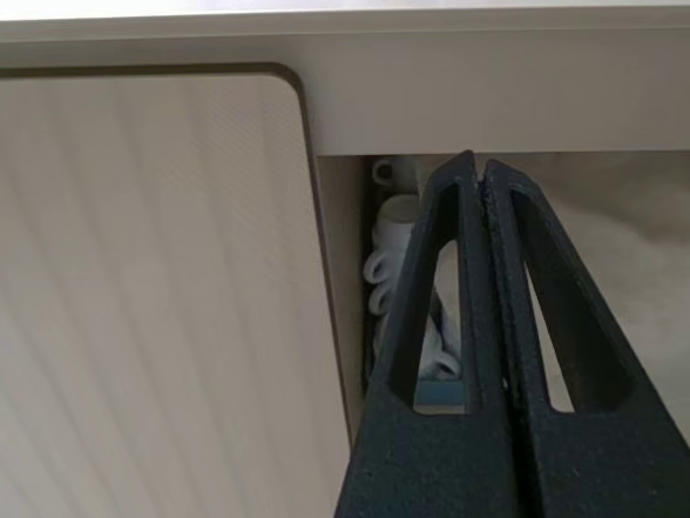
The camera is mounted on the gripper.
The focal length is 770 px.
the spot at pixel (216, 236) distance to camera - 21.6 inches
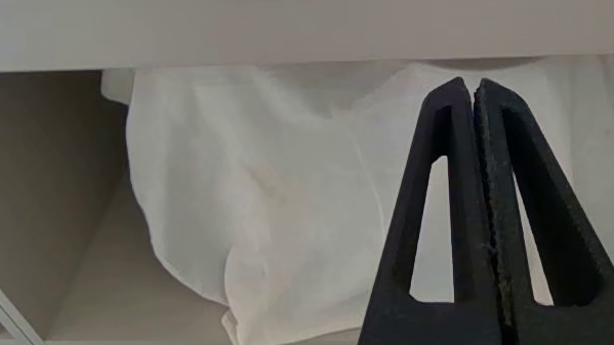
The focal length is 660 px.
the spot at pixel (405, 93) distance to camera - 24.4 inches
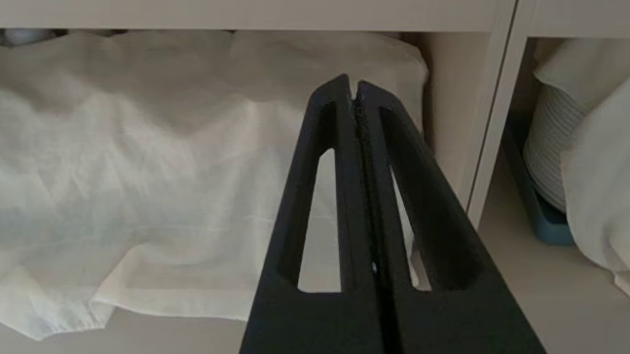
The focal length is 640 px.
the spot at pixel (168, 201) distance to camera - 32.1 inches
